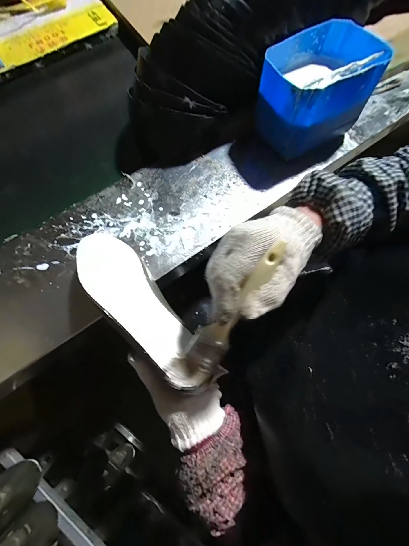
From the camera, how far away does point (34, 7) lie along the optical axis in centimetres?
61.0

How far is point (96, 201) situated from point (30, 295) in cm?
19.7

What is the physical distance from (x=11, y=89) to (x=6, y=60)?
0.253 ft

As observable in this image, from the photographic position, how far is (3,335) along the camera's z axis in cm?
33.9

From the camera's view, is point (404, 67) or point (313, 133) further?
point (404, 67)

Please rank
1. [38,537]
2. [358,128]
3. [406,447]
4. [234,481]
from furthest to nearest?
[358,128]
[38,537]
[234,481]
[406,447]

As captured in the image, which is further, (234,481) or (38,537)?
(38,537)

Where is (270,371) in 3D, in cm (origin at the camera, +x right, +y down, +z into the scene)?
(8.0, 11.8, 27.4)

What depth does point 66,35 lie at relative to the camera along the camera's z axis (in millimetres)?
590

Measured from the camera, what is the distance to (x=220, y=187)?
433 millimetres

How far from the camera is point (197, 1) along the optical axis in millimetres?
340

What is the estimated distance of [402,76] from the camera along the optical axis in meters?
0.547

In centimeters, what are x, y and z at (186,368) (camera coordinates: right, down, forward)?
(-1.9, 10.3, 24.4)

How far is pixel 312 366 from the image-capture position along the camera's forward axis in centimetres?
22.9

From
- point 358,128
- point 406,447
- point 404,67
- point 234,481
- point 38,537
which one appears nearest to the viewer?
point 406,447

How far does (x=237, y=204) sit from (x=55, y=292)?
1.122ft

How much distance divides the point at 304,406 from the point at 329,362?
0.048m

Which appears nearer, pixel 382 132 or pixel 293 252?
pixel 293 252

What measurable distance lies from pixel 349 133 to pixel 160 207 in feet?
1.392

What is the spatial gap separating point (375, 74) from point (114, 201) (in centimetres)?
48.7

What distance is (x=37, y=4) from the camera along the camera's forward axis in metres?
0.619

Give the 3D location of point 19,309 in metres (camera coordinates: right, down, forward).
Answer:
(-0.288, 0.057, 0.355)

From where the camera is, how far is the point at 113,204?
42.5 centimetres
